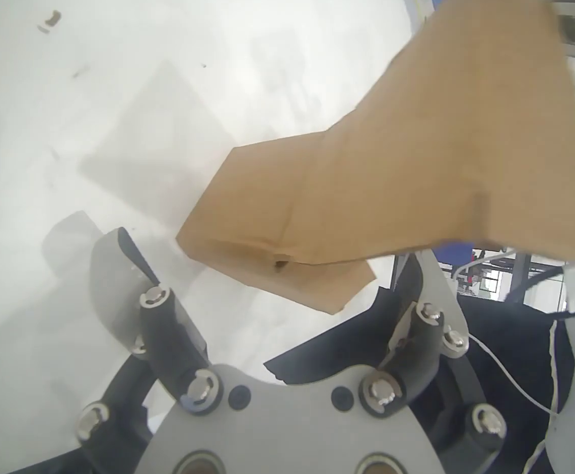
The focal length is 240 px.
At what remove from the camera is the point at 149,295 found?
0.272 ft

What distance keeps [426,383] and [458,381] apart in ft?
0.049

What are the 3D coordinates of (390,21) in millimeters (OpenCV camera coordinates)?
(173, -363, 377)

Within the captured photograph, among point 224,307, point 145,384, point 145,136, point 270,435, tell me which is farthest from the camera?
point 224,307

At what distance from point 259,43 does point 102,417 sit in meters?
0.235

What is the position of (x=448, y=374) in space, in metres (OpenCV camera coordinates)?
(0.050, 0.043, 0.073)

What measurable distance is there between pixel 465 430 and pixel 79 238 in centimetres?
16.5

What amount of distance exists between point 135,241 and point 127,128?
2.37 inches

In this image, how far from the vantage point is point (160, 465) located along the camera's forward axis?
0.158 ft

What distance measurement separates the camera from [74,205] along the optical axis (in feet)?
0.365

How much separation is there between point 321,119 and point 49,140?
0.231 meters

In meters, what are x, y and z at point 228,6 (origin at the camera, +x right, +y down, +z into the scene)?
(-0.041, -0.159, 0.156)

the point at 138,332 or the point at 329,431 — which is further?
the point at 138,332

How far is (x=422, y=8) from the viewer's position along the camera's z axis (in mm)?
2614

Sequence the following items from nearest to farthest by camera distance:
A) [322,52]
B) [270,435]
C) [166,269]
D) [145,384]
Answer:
[270,435]
[145,384]
[166,269]
[322,52]

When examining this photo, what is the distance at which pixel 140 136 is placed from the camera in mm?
129

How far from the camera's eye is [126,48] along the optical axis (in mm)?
117

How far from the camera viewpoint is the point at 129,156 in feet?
0.415

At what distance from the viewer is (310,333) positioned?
307mm

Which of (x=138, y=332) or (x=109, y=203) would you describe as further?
(x=109, y=203)

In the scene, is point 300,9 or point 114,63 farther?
point 300,9

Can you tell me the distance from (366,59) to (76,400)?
0.456 meters

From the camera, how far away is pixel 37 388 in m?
0.108
